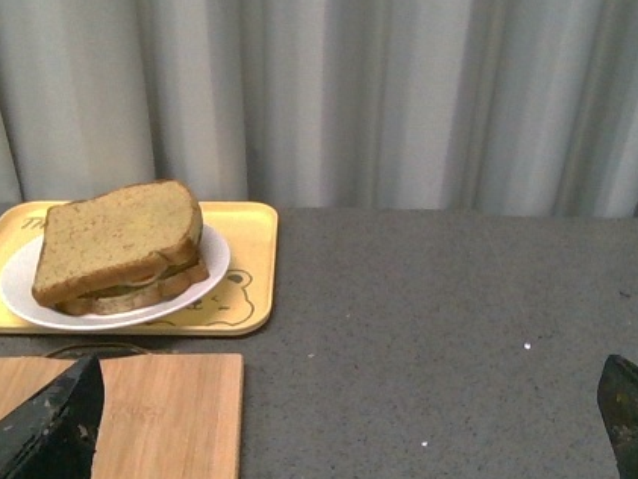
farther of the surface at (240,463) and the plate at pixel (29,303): The plate at pixel (29,303).
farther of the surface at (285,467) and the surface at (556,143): The surface at (556,143).
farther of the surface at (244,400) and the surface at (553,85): The surface at (553,85).
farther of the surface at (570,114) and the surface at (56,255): The surface at (570,114).
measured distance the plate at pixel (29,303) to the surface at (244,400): 20.7 cm.
